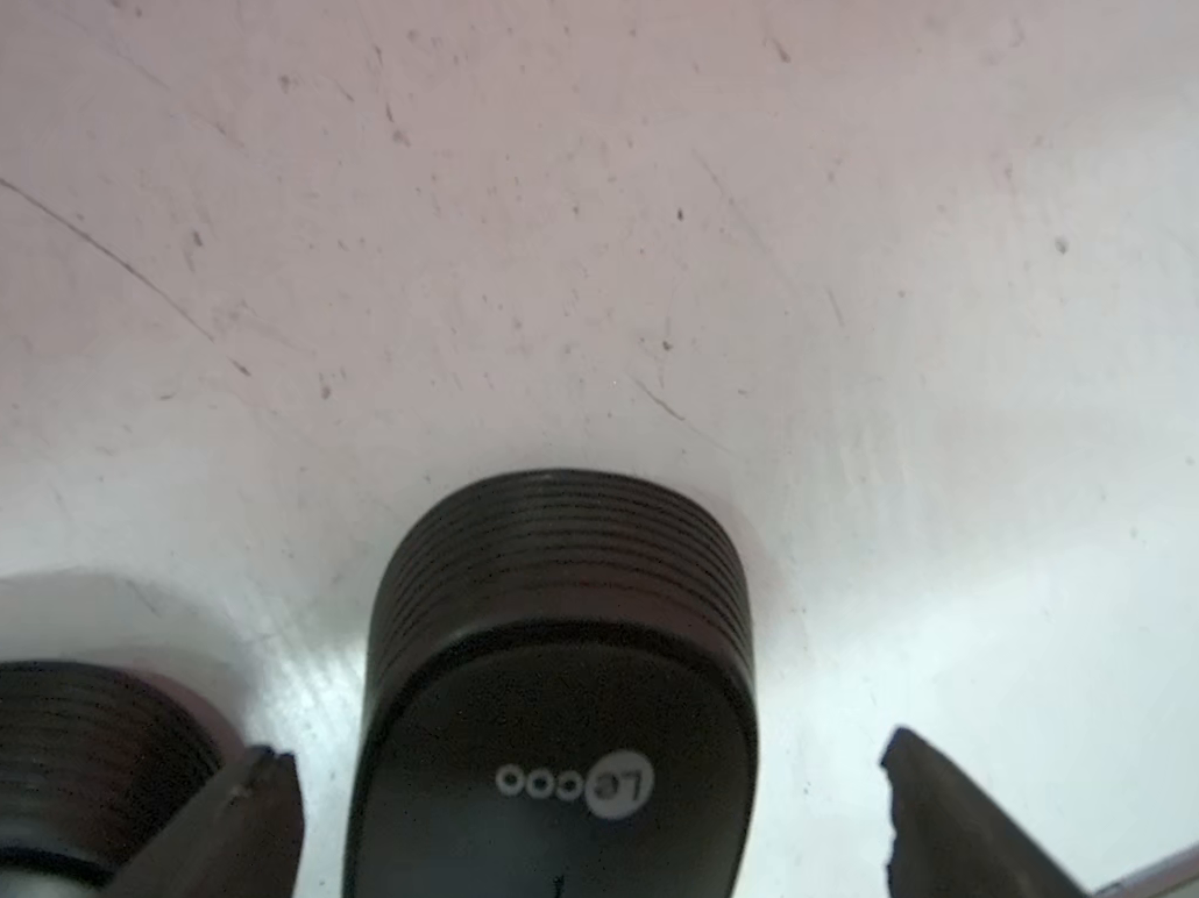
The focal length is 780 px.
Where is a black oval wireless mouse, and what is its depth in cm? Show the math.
Pixel: (560, 714)
Opposite edges: (361, 750), (753, 792)
Apparent span = √((753 - 361)² + (792 - 750)²) = 394 px
Real span ≈ 5.5 cm
Depth = focal length · real span / apparent span = 780 · 5.5 / 394 = 10.9 cm
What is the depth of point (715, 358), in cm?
12.6
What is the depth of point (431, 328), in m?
0.120
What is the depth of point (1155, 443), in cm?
13.8
